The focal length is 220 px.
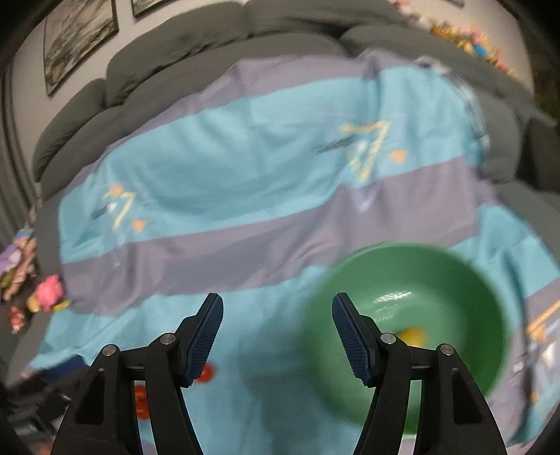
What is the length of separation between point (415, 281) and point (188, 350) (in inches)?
10.06

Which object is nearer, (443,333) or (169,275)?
(443,333)

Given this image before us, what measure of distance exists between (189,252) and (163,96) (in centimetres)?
44.3

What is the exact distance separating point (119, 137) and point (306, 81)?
1.824 feet

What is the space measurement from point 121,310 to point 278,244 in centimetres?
36.3

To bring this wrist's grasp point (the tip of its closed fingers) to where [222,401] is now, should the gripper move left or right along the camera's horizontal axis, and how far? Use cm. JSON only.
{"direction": "left", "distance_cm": 6.5}

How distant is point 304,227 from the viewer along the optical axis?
0.357 m

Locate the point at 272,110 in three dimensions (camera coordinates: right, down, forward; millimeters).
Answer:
(-12, -237, 344)

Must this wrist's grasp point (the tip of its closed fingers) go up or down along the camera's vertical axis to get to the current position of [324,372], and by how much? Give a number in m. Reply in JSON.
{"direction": "down", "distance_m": 0.087}

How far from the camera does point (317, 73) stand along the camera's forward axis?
33.1 cm

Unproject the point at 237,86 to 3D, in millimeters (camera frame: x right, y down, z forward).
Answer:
(-83, -306, 345)

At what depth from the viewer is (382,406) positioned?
41 millimetres

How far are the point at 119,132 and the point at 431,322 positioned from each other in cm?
84.0

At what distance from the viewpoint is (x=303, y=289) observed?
26.0 cm

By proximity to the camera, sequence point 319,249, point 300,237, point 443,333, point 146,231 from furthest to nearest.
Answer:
point 146,231 → point 300,237 → point 319,249 → point 443,333

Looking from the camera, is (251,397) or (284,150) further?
(284,150)

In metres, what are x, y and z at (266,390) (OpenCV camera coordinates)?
(-0.013, 0.154, 0.183)

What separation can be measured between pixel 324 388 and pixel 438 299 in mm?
172

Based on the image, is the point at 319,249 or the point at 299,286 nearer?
the point at 299,286

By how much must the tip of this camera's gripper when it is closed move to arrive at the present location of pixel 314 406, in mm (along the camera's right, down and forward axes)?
(30, 111, 19)

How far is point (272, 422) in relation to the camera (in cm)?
15.1

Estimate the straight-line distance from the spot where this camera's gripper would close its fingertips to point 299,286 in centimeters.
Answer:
13.5

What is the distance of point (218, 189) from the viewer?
0.394 meters

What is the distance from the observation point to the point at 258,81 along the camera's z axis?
0.339 meters

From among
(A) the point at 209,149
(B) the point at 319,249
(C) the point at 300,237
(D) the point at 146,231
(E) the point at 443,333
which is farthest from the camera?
(D) the point at 146,231

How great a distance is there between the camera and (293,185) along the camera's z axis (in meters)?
0.397

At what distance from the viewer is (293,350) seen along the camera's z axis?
20.4cm
